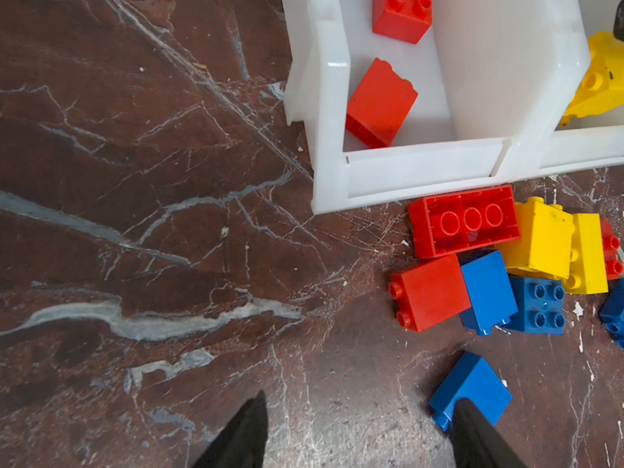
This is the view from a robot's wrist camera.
**If the camera wanted to lean toward the small blue brick near (540, 295), which way would it lean, left or right? Format: JSON**
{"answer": "right"}

**If the long red block near (469, 220) were shoved to the left across the picture, would it head toward the edge or the middle? Format: JSON**
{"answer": "the middle"}

